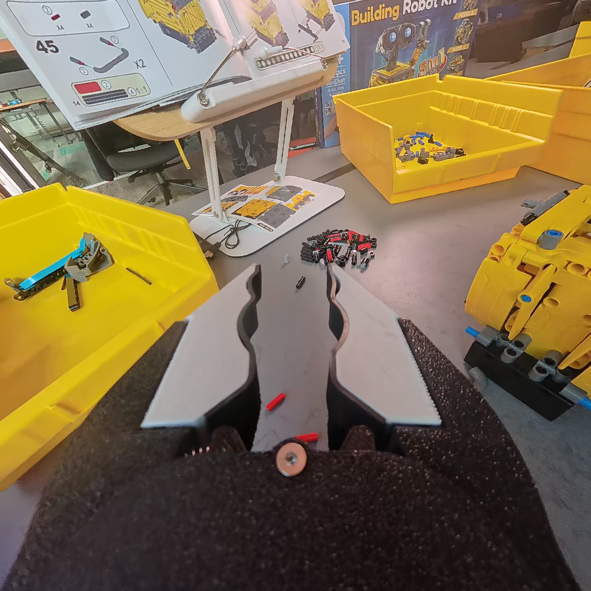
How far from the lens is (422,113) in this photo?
53.7cm

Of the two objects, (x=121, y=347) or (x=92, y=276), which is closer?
(x=121, y=347)

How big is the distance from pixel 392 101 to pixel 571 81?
11.44 inches

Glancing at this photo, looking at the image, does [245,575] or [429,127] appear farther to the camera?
[429,127]

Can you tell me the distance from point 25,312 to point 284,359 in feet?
1.063

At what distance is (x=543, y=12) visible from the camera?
2.507 feet

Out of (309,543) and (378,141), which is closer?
(309,543)

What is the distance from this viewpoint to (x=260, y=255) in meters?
0.340

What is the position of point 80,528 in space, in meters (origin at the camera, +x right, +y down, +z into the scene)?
(-0.038, 0.041, 0.047)

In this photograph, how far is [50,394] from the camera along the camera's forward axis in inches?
6.67

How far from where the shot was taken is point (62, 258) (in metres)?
0.356

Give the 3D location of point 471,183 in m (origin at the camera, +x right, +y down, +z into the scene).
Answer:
(0.253, -0.161, 0.369)

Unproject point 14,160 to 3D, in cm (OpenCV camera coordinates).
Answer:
(-258.0, -124.3, 243.5)

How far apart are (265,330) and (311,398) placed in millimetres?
81

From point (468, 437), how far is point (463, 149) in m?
0.563

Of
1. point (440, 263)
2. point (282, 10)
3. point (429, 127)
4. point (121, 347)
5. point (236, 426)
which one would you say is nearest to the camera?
point (236, 426)

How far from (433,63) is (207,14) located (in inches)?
20.25

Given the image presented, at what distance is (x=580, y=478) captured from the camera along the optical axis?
141mm

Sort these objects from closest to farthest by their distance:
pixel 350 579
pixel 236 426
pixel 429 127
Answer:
pixel 350 579 < pixel 236 426 < pixel 429 127

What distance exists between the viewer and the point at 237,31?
26.7cm

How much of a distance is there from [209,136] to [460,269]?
1.011 ft

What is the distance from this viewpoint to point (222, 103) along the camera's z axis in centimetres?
25.0

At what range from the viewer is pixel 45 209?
34.6cm
